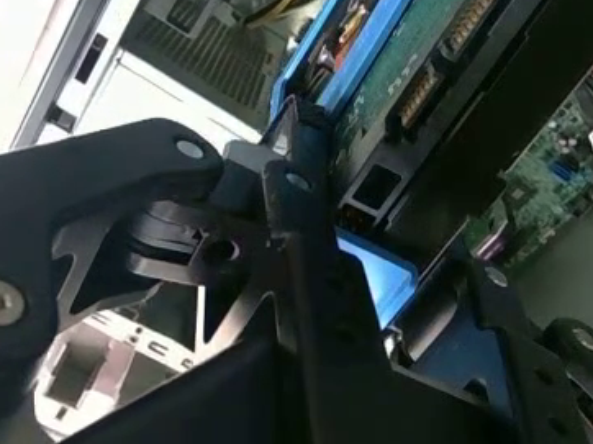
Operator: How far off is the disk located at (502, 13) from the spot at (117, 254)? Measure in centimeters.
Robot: I get 7.4 cm.
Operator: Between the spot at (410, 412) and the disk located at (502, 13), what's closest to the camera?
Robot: Pretty sure it's the spot at (410, 412).
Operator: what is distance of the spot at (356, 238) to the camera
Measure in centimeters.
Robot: The camera is 12.8 cm from the spot at (356, 238).
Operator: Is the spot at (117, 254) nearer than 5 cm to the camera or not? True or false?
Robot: False.
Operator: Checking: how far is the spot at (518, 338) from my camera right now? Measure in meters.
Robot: 0.101 m.
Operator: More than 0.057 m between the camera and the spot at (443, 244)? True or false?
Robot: True.
